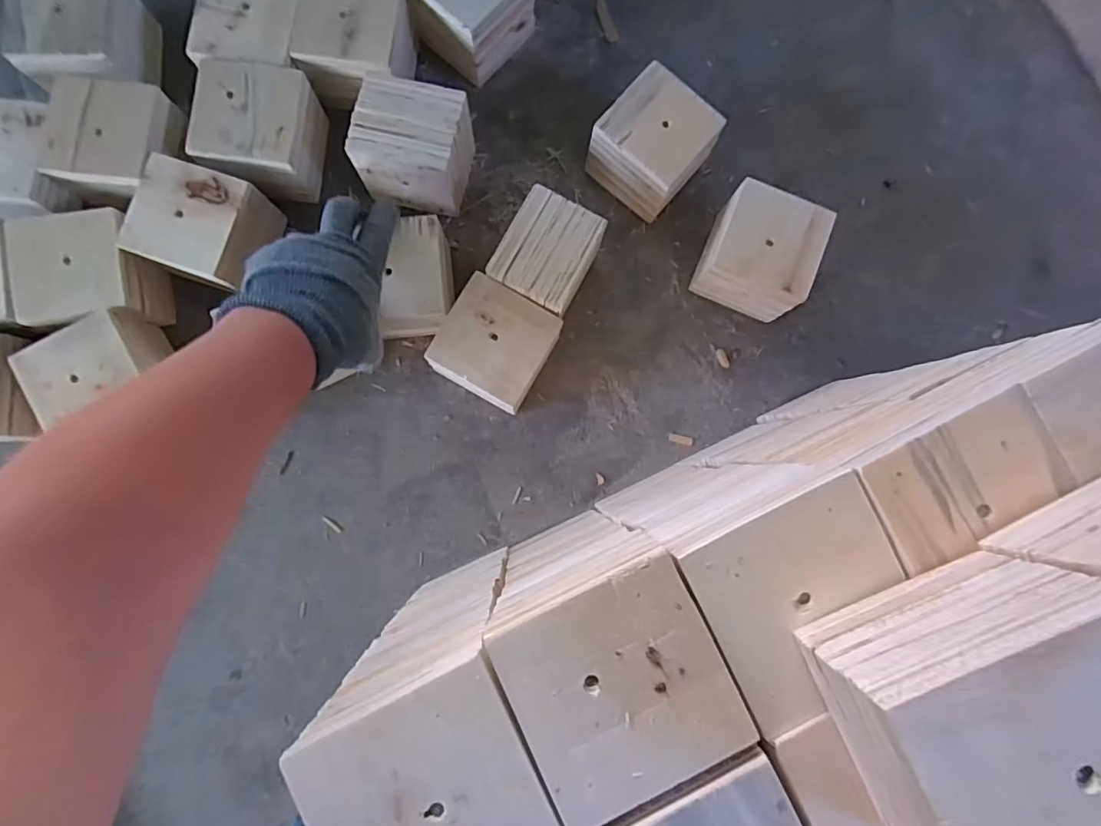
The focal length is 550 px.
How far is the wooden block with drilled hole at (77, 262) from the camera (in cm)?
50.6
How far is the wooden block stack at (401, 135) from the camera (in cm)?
52.4
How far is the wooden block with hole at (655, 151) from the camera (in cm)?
54.5
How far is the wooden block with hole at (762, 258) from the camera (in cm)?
53.9
